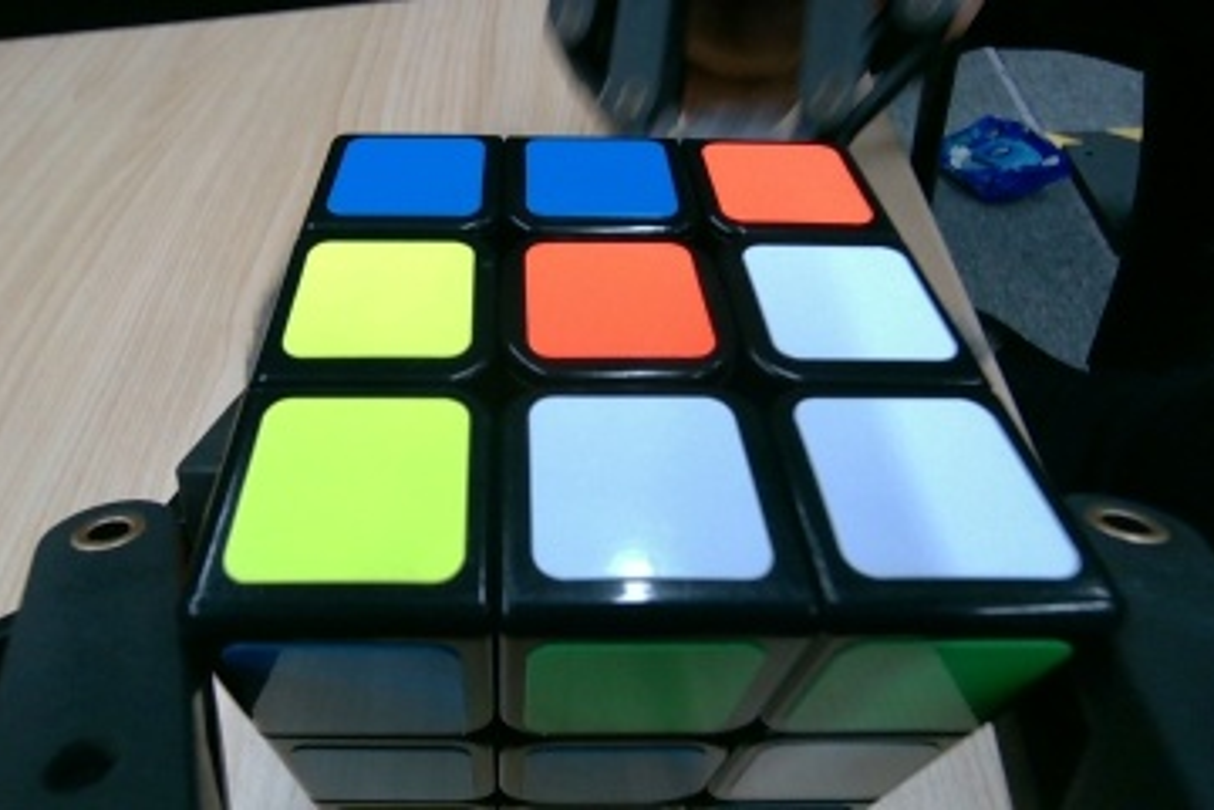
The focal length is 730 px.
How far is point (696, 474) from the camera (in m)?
0.065
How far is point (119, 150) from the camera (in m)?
0.363
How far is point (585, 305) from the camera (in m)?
0.079
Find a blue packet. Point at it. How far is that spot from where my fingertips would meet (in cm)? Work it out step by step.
Where the fingertips would meet: at (589, 446), depth: about 11.2 cm
Blue packet: at (1003, 160), depth: about 120.6 cm
Ahead = object depth - fingertip depth = 120.6 - 11.2 = 109.4 cm
Right of the fingertips: about 79.6 cm
Down from the fingertips: about -41.2 cm
Distance = sqrt(ahead^2 + right^2 + down^2) = sqrt(109.4^2 + 79.6^2 + (-41.2)^2) = 141.4 cm
